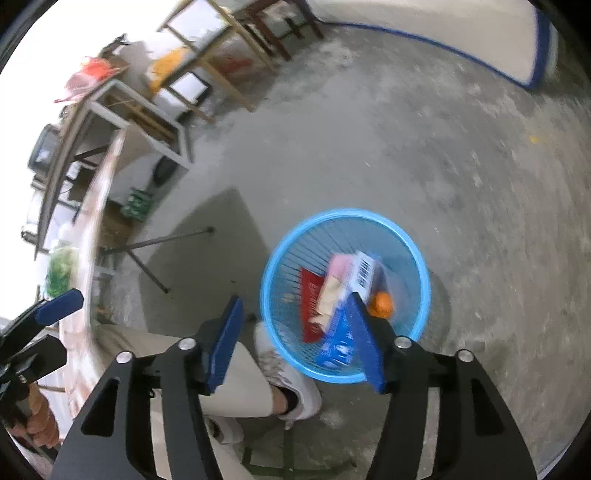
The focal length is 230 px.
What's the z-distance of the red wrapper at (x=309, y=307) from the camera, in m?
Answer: 0.391m
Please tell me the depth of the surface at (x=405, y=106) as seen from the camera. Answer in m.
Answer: 0.553m
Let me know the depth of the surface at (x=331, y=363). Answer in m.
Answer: 0.283m
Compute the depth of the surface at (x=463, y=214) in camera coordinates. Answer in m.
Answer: 0.404m
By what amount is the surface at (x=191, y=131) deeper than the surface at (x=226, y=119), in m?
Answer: 0.208m
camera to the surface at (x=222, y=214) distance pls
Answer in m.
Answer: 0.806m
